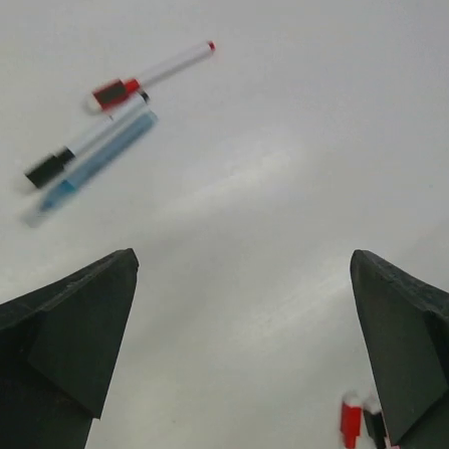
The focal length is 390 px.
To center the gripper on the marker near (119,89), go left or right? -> left
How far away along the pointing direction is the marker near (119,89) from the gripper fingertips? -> 0.171 m
